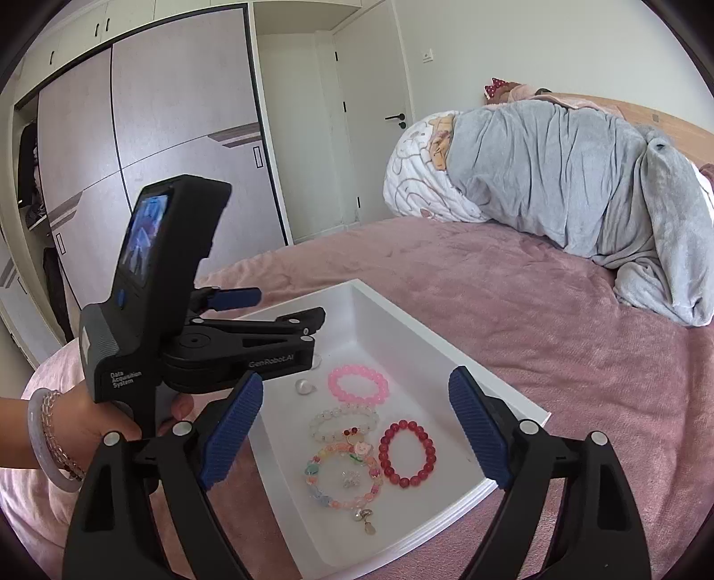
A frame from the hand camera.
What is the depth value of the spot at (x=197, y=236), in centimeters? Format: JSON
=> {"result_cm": 10.5}
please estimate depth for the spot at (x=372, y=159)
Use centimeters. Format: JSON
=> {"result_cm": 207.6}
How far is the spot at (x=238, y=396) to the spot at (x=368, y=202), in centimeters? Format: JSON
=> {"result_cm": 248.6}
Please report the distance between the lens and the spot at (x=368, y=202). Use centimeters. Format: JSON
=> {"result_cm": 240.4}
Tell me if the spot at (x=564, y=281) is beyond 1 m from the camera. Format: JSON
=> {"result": false}
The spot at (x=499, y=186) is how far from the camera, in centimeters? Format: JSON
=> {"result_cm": 60.7}
